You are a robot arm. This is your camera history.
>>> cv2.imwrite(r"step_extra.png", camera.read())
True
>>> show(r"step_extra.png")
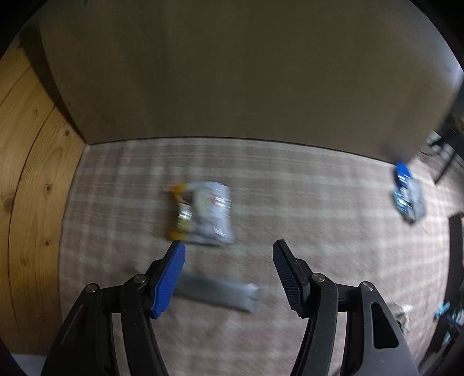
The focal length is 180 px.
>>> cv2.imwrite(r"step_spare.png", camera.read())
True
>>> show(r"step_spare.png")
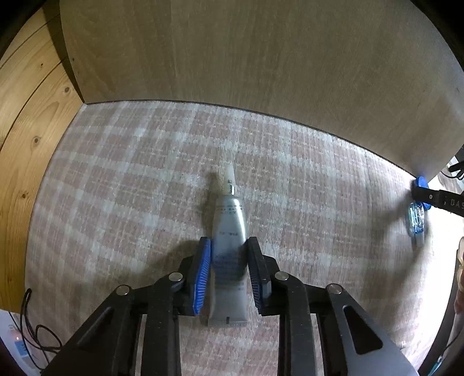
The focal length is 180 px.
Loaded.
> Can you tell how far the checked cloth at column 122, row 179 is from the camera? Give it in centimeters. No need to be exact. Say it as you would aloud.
Thirteen centimetres
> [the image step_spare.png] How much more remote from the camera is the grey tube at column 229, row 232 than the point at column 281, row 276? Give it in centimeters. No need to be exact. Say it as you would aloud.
Four centimetres
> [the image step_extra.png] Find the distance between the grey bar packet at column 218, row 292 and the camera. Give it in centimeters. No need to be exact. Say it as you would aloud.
Thirteen centimetres
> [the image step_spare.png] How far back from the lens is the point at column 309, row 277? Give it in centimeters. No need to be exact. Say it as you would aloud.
Ten centimetres
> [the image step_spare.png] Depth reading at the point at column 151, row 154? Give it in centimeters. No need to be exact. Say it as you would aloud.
Fourteen centimetres
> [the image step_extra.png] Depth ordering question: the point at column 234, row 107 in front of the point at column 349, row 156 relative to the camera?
Yes
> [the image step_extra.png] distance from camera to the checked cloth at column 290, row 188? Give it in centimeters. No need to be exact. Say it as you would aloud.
Sixteen centimetres
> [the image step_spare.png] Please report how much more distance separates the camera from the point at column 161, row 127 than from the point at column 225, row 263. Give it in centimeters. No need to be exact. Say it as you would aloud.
Four centimetres
